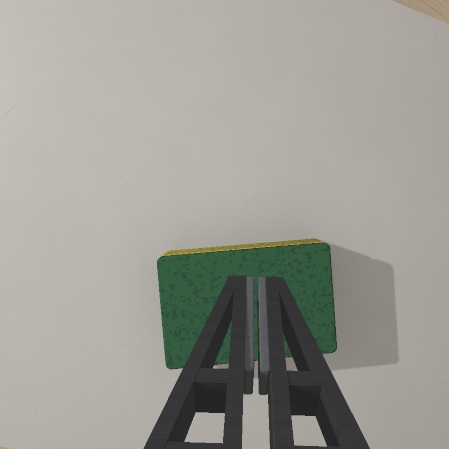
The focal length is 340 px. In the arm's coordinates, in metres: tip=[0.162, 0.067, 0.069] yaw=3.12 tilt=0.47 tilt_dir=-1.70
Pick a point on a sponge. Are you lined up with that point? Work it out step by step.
Sponge: at (207, 275)
Going straight down, the gripper lands at: (238, 232)
Offset right in the picture ≈ -0.019 m
Offset up in the picture ≈ -0.023 m
Picture right, in the arm's axes = (cos(yaw), sin(yaw)) = (cos(3.12), sin(3.12)) = (-1.000, 0.022)
Picture up, in the arm's axes = (-sin(yaw), cos(yaw)) = (-0.022, -1.000)
Move = offset right × picture right + offset up × picture up = -0.019 × (-1.000, 0.022) + (-0.023) × (-0.022, -1.000) = (0.020, 0.023) m
Goal = tip + move = (0.162, 0.067) + (0.020, 0.023) = (0.182, 0.090) m
Length of the move = √(0.020² + 0.023²) = 0.030 m
Lined up (within 0.02 m)? 0.030 ≥ 0.02, so no
